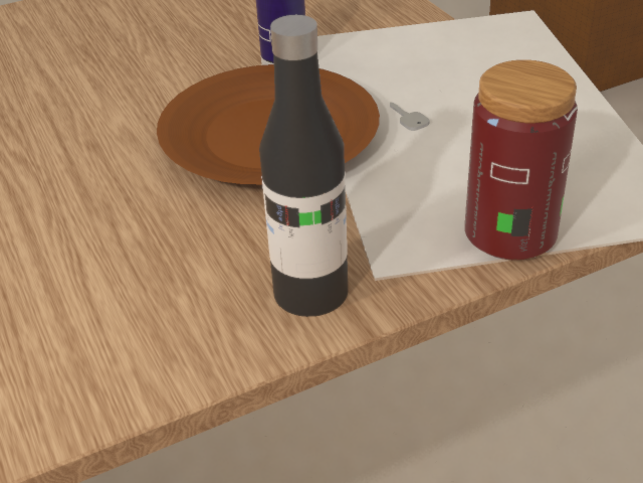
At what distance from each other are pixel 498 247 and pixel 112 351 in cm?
31.4

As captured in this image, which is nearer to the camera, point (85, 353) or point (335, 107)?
point (85, 353)

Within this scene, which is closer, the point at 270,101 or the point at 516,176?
the point at 516,176

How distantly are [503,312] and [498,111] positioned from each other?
3.431ft

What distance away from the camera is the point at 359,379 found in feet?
5.130

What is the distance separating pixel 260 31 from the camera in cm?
98.3

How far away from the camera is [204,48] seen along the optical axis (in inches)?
41.93

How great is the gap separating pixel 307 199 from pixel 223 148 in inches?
10.53

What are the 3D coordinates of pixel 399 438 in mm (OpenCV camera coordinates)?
(124, 312, 1465)

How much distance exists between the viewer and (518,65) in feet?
2.312

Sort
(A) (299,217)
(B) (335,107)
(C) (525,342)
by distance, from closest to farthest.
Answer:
(A) (299,217) < (B) (335,107) < (C) (525,342)

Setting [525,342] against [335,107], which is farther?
[525,342]

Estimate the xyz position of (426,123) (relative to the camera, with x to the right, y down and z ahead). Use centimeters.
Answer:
(10.4, -11.7, 91.2)

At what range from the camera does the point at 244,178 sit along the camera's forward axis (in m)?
0.831

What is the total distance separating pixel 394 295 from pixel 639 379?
953 mm

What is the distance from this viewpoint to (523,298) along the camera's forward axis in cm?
75.5

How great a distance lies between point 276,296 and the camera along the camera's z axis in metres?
0.725

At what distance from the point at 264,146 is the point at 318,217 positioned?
6.4cm

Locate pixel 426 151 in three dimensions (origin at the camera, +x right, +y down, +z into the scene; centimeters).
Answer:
(10.0, -8.6, 88.1)

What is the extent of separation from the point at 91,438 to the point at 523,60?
423 mm

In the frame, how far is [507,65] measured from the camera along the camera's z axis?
27.78 inches

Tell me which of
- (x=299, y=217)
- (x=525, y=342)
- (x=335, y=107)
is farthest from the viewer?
(x=525, y=342)

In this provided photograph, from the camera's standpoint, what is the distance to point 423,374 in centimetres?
156.6
